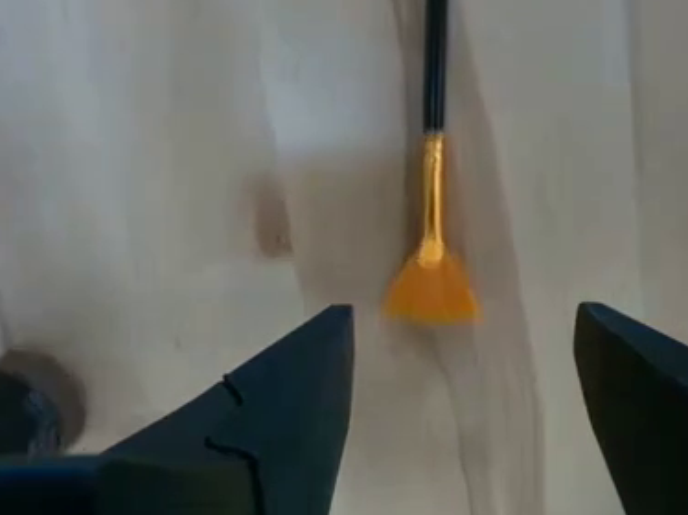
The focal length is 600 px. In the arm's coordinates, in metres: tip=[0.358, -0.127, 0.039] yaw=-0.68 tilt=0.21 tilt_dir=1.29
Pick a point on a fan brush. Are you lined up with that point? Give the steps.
Fan brush: pixel (429, 164)
Going straight down, the gripper lands at: (478, 273)
Offset right in the picture ≈ -0.013 m
Offset up in the picture ≈ 0.028 m
Picture right, in the arm's axes = (cos(yaw), sin(yaw)) = (cos(-0.68), sin(-0.68)) = (0.778, -0.629)
Picture up, in the arm's axes = (-sin(yaw), cos(yaw)) = (0.629, 0.778)
Move = offset right * picture right + offset up * picture up = -0.013 * (0.778, -0.629) + 0.028 * (0.629, 0.778) = (0.007, 0.030) m
Target = tip + move = (0.358, -0.127) + (0.007, 0.030) = (0.365, -0.097) m
Length of the move = sqrt(0.007^2 + 0.030^2) = 0.031 m
Lined up (within 0.02 m)? 0.031 >= 0.02, so no
